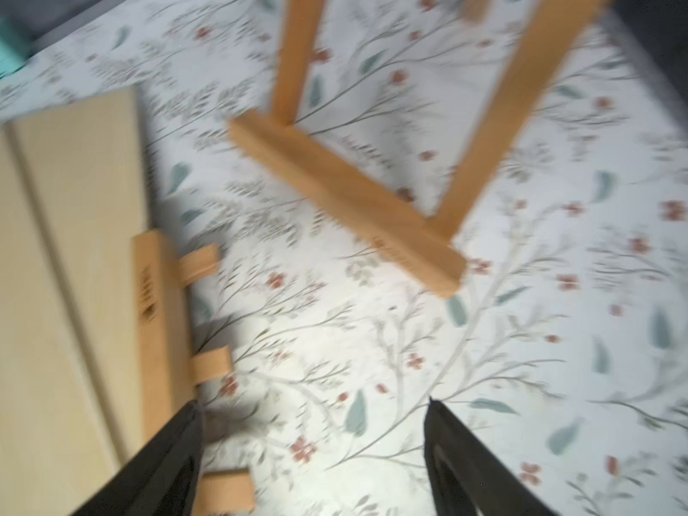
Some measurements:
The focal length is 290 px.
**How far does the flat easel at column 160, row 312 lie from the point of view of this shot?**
Close to 19 centimeters.

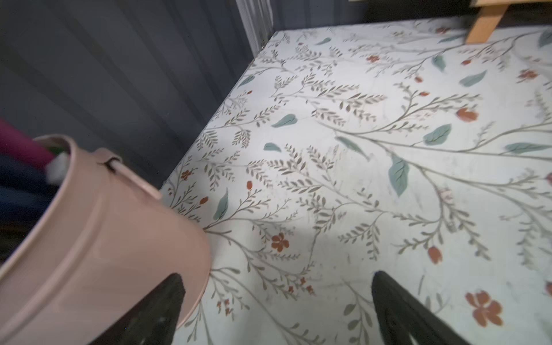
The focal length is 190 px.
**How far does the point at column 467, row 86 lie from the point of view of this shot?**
Close to 19 centimeters.

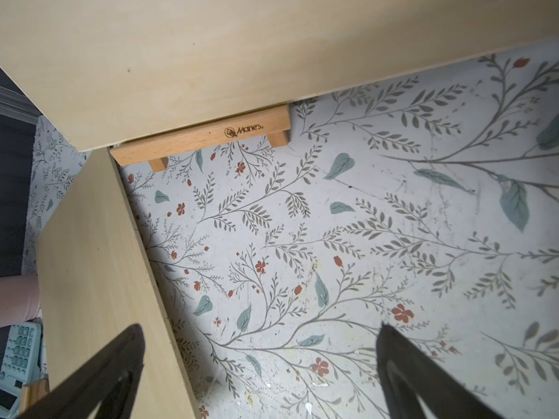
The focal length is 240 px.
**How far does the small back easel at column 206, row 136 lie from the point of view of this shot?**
Close to 22 centimeters.

